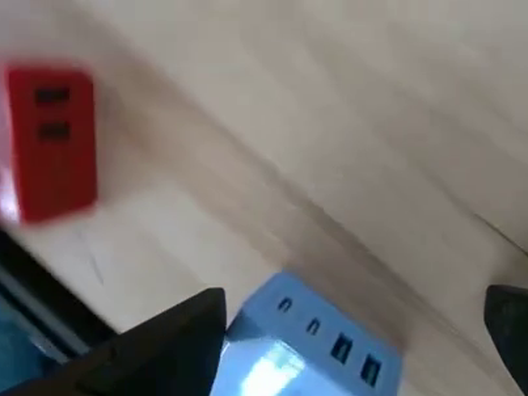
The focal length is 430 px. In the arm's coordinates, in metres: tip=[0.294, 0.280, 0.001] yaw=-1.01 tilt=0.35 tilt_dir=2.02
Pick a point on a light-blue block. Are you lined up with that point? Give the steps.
Light-blue block: pixel (296, 380)
Going straight down, the gripper lands at: (374, 288)
Offset right in the image ≈ -0.011 m
Offset up in the image ≈ -0.013 m
Image right, in the arm's axes = (cos(yaw), sin(yaw)) = (cos(-1.01), sin(-1.01)) = (0.532, -0.847)
Image up, in the arm's axes = (-sin(yaw), cos(yaw)) = (0.847, 0.532)
Move = offset right × image right + offset up × image up = -0.011 × (0.532, -0.847) + (-0.013) × (0.847, 0.532) = (-0.017, 0.002) m
Target = tip + move = (0.294, 0.280) + (-0.017, 0.002) = (0.277, 0.282) m
Distance to move = √((-0.017)² + 0.002²) = 0.017 m
Lined up (within 0.02 m)? 0.017 < 0.02, so yes
